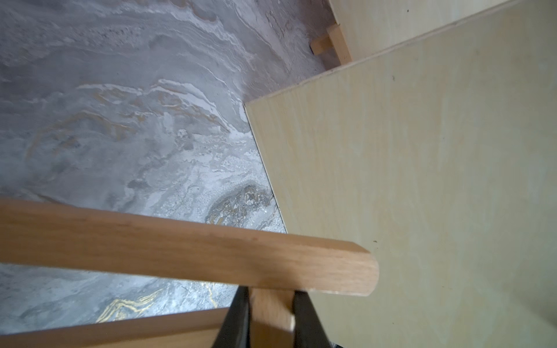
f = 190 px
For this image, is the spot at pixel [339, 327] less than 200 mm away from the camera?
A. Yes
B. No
B. No

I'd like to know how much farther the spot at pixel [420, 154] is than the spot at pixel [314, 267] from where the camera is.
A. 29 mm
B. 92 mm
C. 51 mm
B. 92 mm

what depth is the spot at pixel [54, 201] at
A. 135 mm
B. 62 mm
A. 135 mm

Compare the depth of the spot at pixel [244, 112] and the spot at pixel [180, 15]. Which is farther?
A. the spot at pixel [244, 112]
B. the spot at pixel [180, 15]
A. the spot at pixel [244, 112]

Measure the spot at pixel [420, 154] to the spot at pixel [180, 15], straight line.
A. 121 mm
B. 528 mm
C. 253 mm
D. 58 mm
C. 253 mm

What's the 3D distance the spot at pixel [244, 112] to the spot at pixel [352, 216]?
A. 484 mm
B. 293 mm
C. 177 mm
C. 177 mm

